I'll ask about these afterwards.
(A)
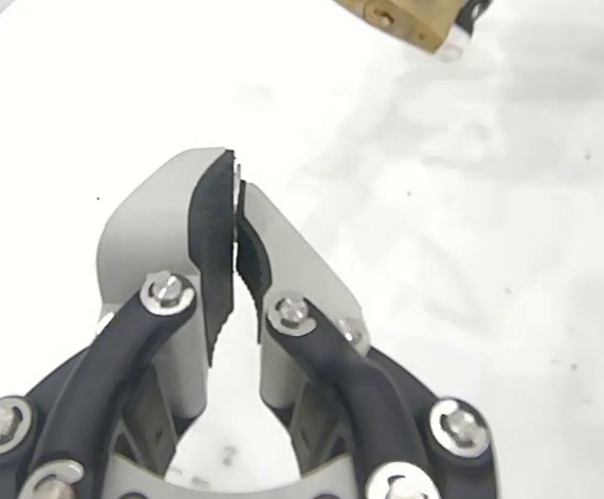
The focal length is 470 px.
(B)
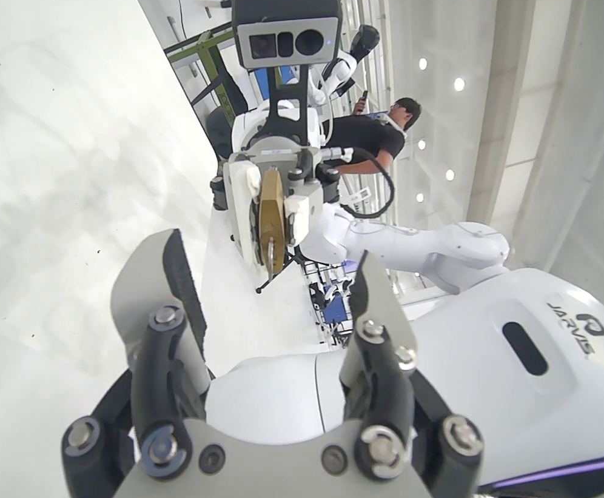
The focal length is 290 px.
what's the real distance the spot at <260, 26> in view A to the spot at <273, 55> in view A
Roughly 4.6 cm.
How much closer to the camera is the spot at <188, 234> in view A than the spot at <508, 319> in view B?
28.3 cm.
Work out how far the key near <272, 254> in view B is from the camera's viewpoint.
Roughly 14.7 cm.
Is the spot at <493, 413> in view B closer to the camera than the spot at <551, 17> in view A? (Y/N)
Y.
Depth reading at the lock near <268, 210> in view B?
Roughly 13.6 cm.
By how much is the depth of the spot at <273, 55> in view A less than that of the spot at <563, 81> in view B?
279.0 cm.
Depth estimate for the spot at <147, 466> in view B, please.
Roughly 5.2 cm.
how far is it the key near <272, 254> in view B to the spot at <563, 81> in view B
Roughly 459.8 cm.
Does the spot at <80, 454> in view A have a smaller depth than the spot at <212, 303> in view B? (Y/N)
Y.
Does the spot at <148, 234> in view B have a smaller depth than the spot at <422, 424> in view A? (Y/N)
N.
